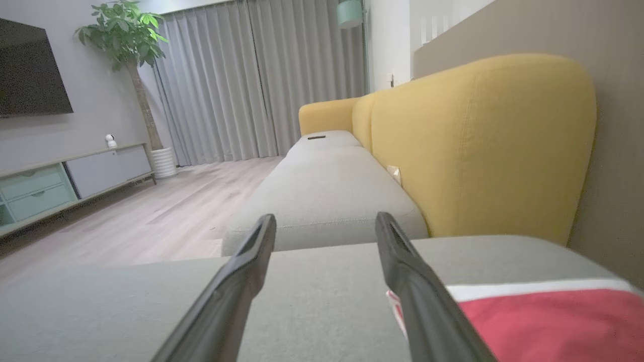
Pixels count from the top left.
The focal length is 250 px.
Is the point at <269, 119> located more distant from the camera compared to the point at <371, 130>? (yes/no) yes
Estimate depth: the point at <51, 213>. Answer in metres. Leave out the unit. 1.74
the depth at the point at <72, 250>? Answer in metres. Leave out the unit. 1.44
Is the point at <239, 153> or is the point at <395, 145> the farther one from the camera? point at <239, 153>
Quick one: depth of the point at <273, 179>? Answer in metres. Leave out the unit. 1.01
